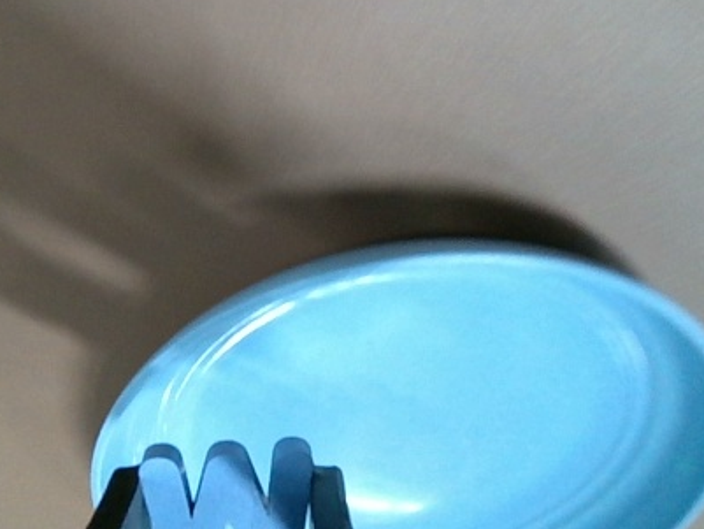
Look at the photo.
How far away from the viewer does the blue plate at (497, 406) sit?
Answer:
22.6 cm
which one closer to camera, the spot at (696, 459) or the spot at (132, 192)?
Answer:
the spot at (132, 192)
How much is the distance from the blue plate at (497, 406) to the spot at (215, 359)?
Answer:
9.3 cm
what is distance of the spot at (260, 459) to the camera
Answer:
22.6 cm
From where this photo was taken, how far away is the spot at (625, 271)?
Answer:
20.2 cm
